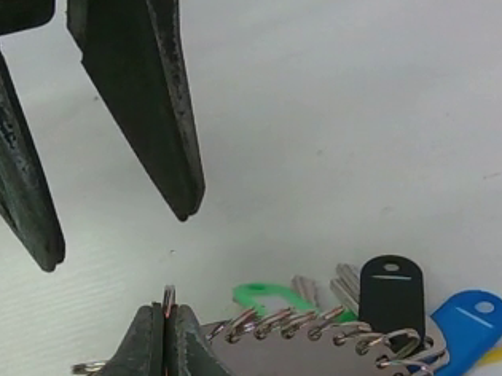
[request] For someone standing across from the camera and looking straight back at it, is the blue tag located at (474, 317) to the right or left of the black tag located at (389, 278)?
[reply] Left.
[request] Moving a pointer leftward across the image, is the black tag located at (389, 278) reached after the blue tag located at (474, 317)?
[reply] Yes.
